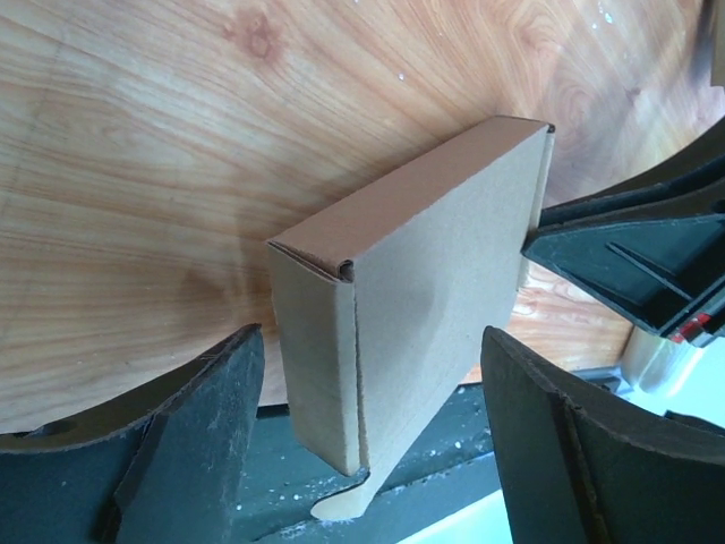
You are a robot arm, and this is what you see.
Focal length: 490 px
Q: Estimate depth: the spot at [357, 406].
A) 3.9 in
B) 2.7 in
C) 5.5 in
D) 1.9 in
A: C) 5.5 in
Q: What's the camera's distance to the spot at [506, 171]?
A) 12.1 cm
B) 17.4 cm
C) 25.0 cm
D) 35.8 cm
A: B) 17.4 cm
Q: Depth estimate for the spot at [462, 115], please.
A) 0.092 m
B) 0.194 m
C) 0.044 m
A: B) 0.194 m
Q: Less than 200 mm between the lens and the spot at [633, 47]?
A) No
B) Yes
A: A) No
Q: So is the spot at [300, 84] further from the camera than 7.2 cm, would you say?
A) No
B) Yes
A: B) Yes
